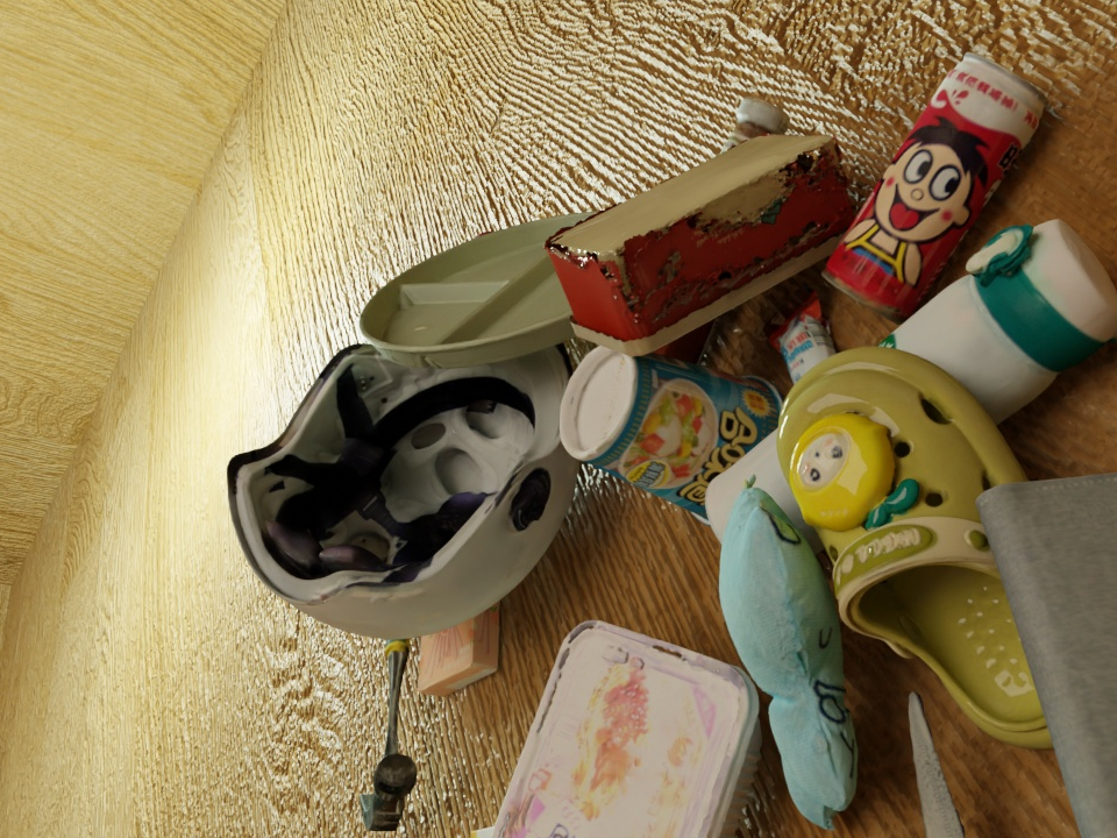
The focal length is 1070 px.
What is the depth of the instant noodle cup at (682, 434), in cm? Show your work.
Edges: (573, 373), (745, 455)
Actual span across the line of sight ≈ 11.2 cm
Span in the image = √((745 − 573)² + (455 − 373)²) = 191 px
Depth = focal length × actual span / span in the image = 1070 × 11.2 / 191 = 62.7 cm
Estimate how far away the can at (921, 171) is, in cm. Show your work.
Edges: (1011, 73), (857, 302)
Actual span across the line of sight ≈ 14.3 cm
Span in the image = √((1011 − 857)² + (302 − 73)²) = 276 px
Depth = focal length × actual span / span in the image = 1070 × 14.3 / 276 = 55.4 cm
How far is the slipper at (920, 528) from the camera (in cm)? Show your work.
Edges: (859, 347), (1017, 746)
Actual span across the line of sight ≈ 17.7 cm
Span in the image = √((1017 − 859)² + (746 − 347)²) = 429 px
Depth = focal length × actual span / span in the image = 1070 × 17.7 / 429 = 44.1 cm
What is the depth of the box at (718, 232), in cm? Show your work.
Edges: (571, 314), (845, 177)
Actual span across the line of sight ≈ 17.5 cm
Span in the image = √((845 − 571)² + (314 − 177)²) = 306 px
Depth = focal length × actual span / span in the image = 1070 × 17.5 / 306 = 61.2 cm
